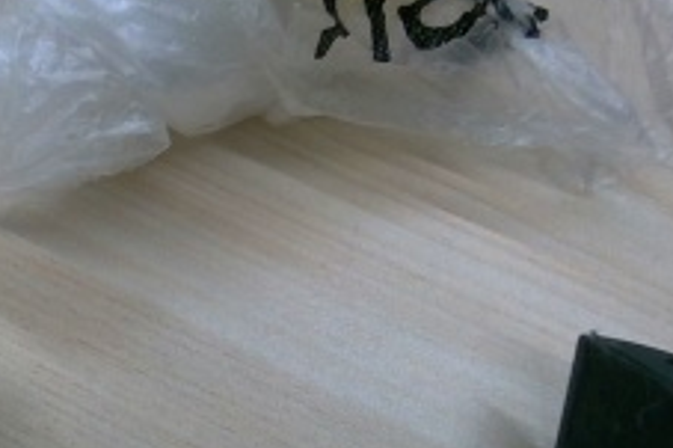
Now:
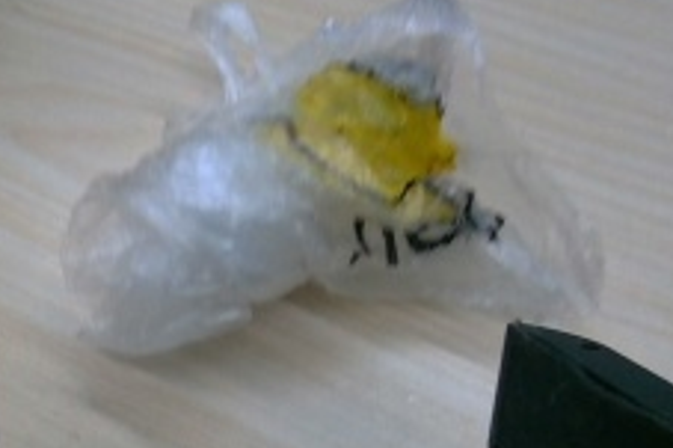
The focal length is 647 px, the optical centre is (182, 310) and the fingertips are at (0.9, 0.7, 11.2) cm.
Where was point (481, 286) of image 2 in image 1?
[513, 112]
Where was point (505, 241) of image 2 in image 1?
[551, 38]
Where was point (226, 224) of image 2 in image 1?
out of view
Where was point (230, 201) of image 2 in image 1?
out of view
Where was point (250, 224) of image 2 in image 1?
out of view
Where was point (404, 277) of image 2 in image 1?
[398, 87]
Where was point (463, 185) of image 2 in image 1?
out of view
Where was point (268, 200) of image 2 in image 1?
out of view
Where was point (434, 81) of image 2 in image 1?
out of view
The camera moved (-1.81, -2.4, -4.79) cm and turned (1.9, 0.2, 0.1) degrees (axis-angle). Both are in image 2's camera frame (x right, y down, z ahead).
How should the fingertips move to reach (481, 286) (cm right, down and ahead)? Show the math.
Same point in image 1: (513, 112)
Lens distortion: small
Corrected for the turn = (513, 112) rotated by (-1.9, -0.2, -0.1) degrees = (507, 135)
Shift in y = 135 - 286 = -151 px
Pixels from centre = 135 - 310 = -175 px
Depth = (focal length · move down - pixels from centre · move ahead) / shift = (647 · (-2.4) - (-175) · (-4.79)) / (-151) = (-1552.8 - 838.25) / (-151) = -2391.05 / (-151) = 15.8 cm
Right of the camera = (x - centre x) · depth / focal length = (481 - 182) · 15.8 / 647 = 7.3 cm
Down from the camera = (y - centre y) · depth / focal length = (286 - 310) · 15.8 / 647 = -0.6 cm
Offset = (right, down, depth) - fingertips = (7.3, -0.6, 15.8) - (0.9, 0.7, 11.2) = (6.4, -1.3, 4.6) cm
Between the fingers? no
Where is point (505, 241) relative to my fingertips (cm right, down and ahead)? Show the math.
Same point in image 1: (551, 38)
Lens distortion: small
Corrected for the turn = (551, 38) rotated by (-1.9, -0.2, -0.1) degrees = (543, 63)
Shift in y = 63 - 241 = -178 px
Pixels from centre = 63 - 310 = -247 px
Depth = (focal length · move down - pixels from centre · move ahead) / shift = (647 · (-2.4) - (-247) · (-4.79)) / (-178) = (-1552.8 - 1183.13) / (-178) = -2735.93 / (-178) = 15.4 cm
Right of the camera = (x - centre x) · depth / focal length = (505 - 182) · 15.4 / 647 = 7.7 cm
Down from the camera = (y - centre y) · depth / focal length = (241 - 310) · 15.4 / 647 = -1.6 cm
Offset = (right, down, depth) - fingertips = (7.7, -1.6, 15.4) - (0.9, 0.7, 11.2) = (6.8, -2.3, 4.2) cm
Between the fingers? no
